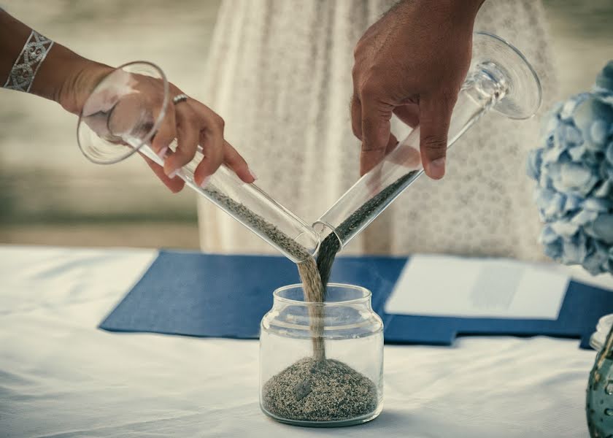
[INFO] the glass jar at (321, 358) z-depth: 88.1 centimeters
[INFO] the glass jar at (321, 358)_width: 9.2 centimeters
